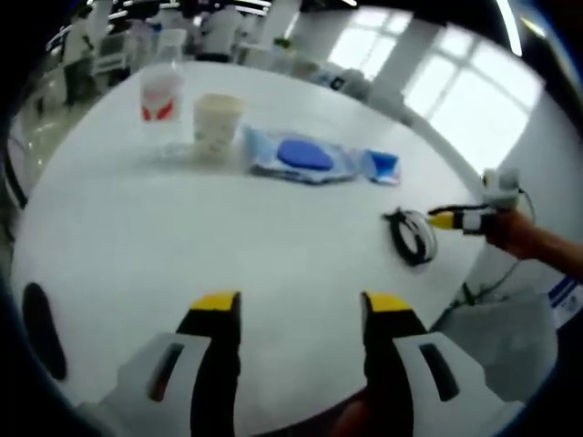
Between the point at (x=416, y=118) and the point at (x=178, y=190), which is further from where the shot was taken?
the point at (x=416, y=118)

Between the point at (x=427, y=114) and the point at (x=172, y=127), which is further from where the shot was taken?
the point at (x=427, y=114)

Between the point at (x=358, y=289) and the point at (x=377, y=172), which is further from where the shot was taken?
the point at (x=377, y=172)

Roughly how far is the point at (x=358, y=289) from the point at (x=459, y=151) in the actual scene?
100.1in

